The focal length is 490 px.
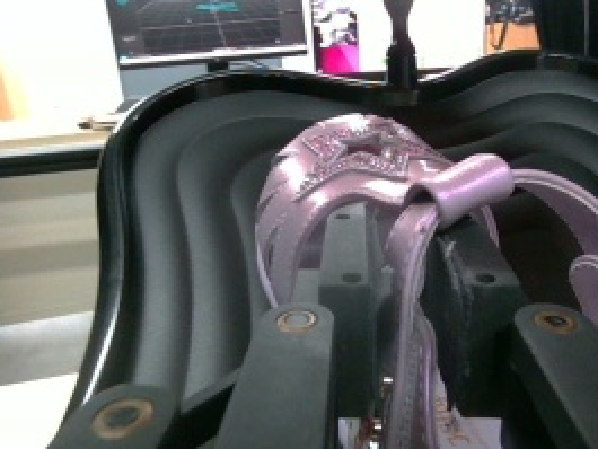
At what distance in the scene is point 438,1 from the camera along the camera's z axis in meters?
1.545

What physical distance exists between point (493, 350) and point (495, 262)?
0.049ft

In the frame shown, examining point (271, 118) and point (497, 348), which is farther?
point (271, 118)

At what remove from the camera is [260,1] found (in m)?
1.517

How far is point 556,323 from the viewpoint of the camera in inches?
2.69

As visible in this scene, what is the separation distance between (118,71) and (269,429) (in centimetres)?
170.7

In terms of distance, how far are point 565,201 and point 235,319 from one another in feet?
0.353

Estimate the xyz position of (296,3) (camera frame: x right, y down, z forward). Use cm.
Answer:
(-0.4, -69.5, 152.5)

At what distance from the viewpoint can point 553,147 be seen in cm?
22.8

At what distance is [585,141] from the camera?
22.9 cm

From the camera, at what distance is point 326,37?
1.558m

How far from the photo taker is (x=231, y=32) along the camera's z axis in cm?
154.2

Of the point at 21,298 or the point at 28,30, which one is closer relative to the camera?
the point at 21,298

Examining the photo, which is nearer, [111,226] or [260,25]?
[111,226]

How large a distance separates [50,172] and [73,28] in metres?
1.953

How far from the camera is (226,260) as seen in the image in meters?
0.186

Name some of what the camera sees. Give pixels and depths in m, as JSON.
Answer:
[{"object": "black tray", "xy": [179, 224], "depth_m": 0.199}]

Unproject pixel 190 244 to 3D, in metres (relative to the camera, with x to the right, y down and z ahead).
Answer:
(-0.041, 0.008, 0.192)
